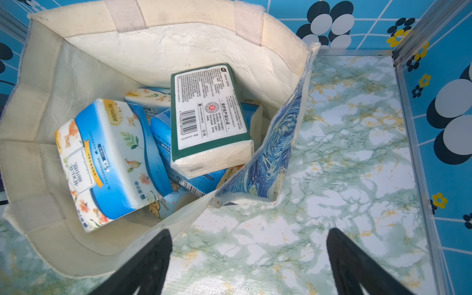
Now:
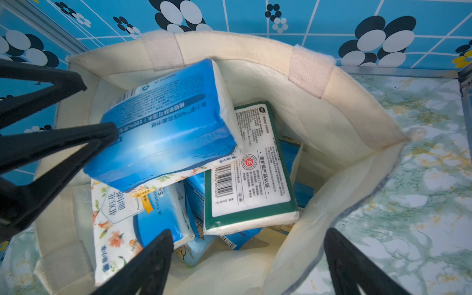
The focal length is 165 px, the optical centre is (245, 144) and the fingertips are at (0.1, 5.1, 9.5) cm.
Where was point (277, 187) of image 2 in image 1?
[236, 124]
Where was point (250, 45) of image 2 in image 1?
[202, 5]
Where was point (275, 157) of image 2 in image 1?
[234, 103]
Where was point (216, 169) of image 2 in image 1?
[181, 114]
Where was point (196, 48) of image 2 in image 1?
[155, 10]
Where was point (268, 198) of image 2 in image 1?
[228, 131]
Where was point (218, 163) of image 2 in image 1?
[182, 108]
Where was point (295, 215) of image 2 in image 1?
[250, 143]
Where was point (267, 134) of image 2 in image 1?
[227, 87]
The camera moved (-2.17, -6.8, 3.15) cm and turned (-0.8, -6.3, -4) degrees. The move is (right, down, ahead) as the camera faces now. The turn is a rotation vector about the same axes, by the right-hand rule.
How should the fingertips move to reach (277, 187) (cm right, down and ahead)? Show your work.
Same point in image 1: (236, 124)
Lens distortion: small
Corrected for the turn = (236, 124) rotated by (0.8, 6.3, 4) degrees = (256, 122)
Parallax in y = 122 - 187 = -65 px
Pixels from centre = 122 - 144 = -22 px
Depth = (focal length · move down - pixels from centre · move ahead) / parallax = (165 · (-6.8) - (-22) · 3.15) / (-65) = (-1122 - (-69.3)) / (-65) = -1052.7 / (-65) = 16.2 cm
Right of the camera ≈ 3.2 cm
Down from the camera ≈ 4.0 cm
From the fingertips = (right, down, depth) - fingertips = (3.2, 4.0, 16.2) - (0.1, 5.1, 9.5) = (3.1, -1.1, 6.7) cm
Between the fingers? no
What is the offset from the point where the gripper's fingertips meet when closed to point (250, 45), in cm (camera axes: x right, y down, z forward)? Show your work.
Same point in image 1: (202, 5)
Lens distortion: small, but non-square pixels can throw off triangulation
Depth ≈ 16.0 cm
Right of the camera ≈ 0.5 cm
Down from the camera ≈ -9.0 cm
From the fingertips = (right, down, depth) - fingertips = (0.5, -9.0, 16.0) - (0.1, 5.1, 9.5) = (0.4, -14.1, 6.5) cm
Between the fingers? no
